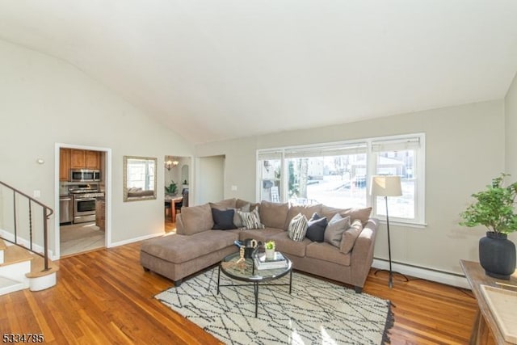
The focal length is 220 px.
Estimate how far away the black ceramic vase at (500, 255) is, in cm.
167.5
